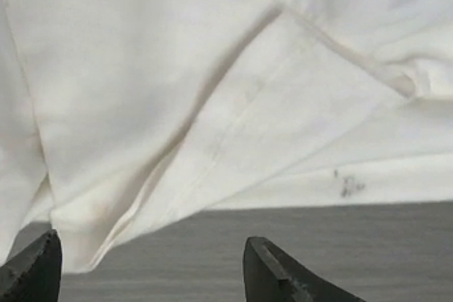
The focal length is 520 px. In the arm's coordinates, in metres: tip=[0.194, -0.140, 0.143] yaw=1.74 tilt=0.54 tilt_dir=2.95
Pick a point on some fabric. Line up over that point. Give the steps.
Fabric: pixel (159, 45)
Going straight down, the gripper lands at: (106, 130)
Error right in the picture ≈ 0.028 m
Error up in the picture ≈ 0.042 m
Picture right, in the arm's axes = (cos(yaw), sin(yaw)) = (cos(1.74), sin(1.74)) = (-0.168, 0.986)
Picture up, in the arm's axes = (-sin(yaw), cos(yaw)) = (-0.986, -0.168)
Move = error right × picture right + error up × picture up = 0.028 × (-0.168, 0.986) + 0.042 × (-0.986, -0.168) = (-0.046, 0.021) m
Target = tip + move = (0.194, -0.140) + (-0.046, 0.021) = (0.148, -0.119) m
Distance to move = √((-0.046)² + 0.021²) = 0.051 m
Lined up before moving (within 0.02 m)? 0.051 ≥ 0.02, so no
